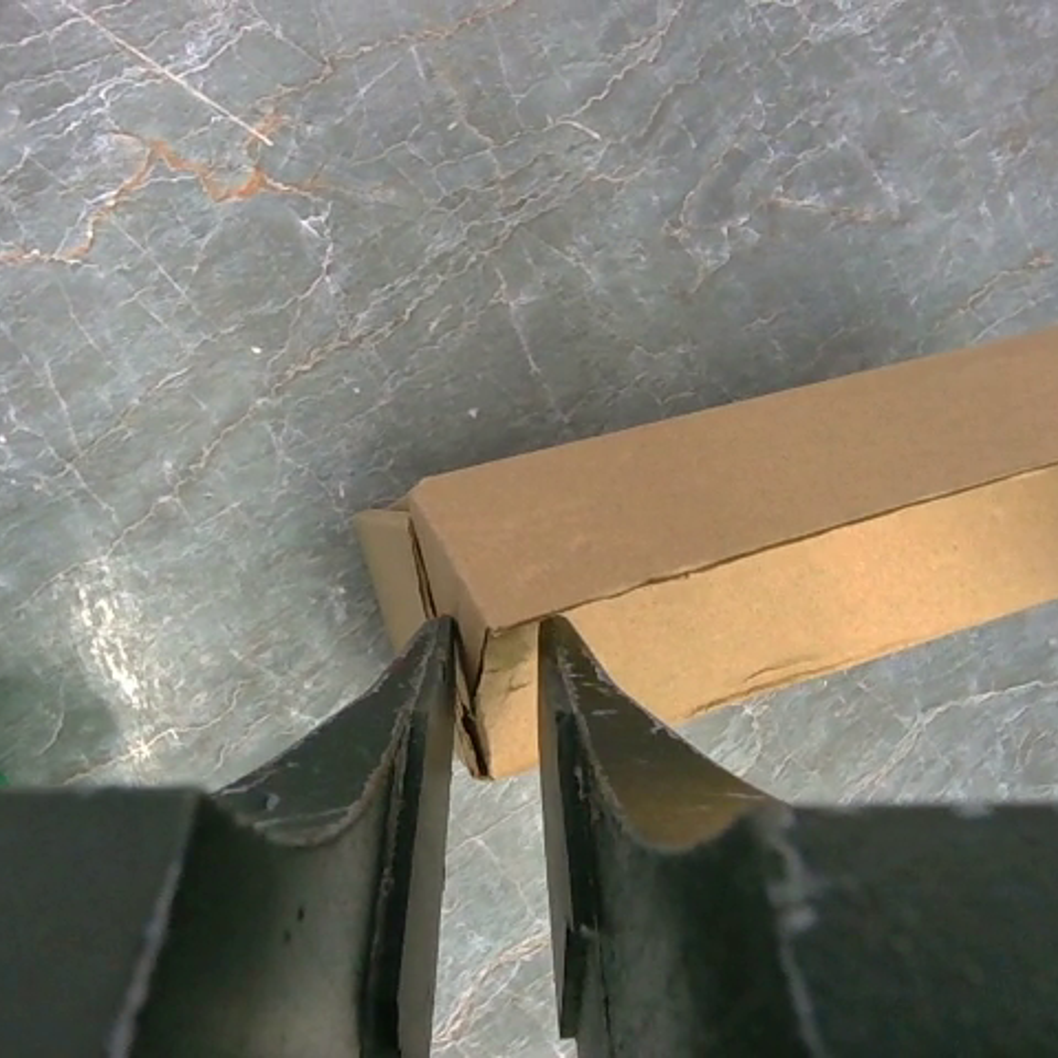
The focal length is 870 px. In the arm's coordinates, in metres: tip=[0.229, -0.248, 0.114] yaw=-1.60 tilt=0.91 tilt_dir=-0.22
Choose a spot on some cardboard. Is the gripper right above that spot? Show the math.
Cardboard: at (770, 541)
Going straight down, the gripper lands at: (493, 644)
Gap right in the image ≈ 0.046 m
Gap up in the image ≈ 0.017 m
Image right, in the arm's axes = (cos(yaw), sin(yaw)) = (cos(-1.60), sin(-1.60)) = (-0.029, -1.000)
Image up, in the arm's axes = (-sin(yaw), cos(yaw)) = (1.000, -0.029)
Move = gap right × image right + gap up × image up = 0.046 × (-0.029, -1.000) + 0.017 × (1.000, -0.029) = (0.016, -0.046) m
Target = tip + move = (0.229, -0.248) + (0.016, -0.046) = (0.245, -0.294) m
Length of the move = √(0.016² + (-0.046)²) = 0.049 m
Lined up (within 0.02 m)? 0.049 ≥ 0.02, so no
